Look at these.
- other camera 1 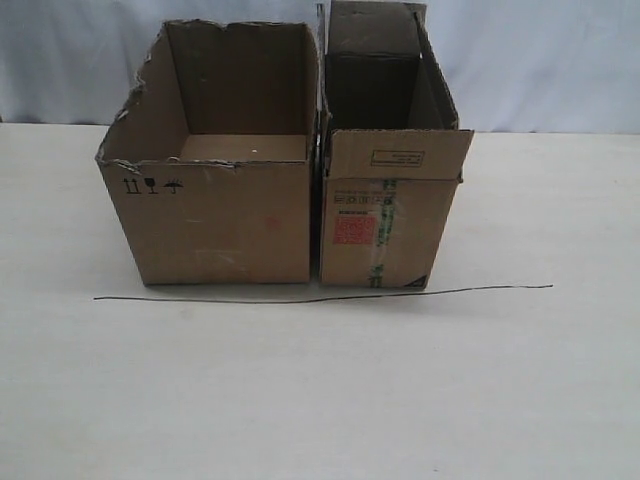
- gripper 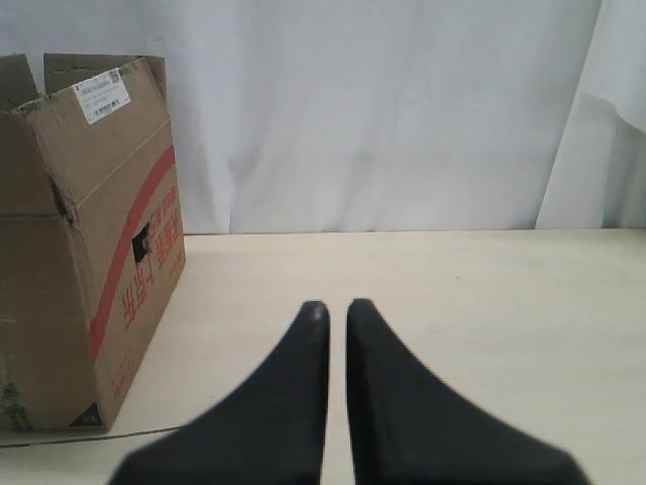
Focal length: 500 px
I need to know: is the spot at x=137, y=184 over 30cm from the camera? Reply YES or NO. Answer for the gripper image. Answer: YES.
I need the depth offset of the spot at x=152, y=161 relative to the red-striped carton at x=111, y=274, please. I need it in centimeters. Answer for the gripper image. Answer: by 10.1cm
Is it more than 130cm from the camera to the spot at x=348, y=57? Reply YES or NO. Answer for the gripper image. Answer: NO.
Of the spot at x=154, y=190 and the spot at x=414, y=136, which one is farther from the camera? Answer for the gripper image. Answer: Looks like the spot at x=414, y=136.
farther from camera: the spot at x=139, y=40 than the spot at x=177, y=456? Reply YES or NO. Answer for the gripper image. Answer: YES.
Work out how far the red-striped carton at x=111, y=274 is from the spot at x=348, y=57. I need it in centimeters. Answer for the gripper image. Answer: Estimated: 38.2cm.
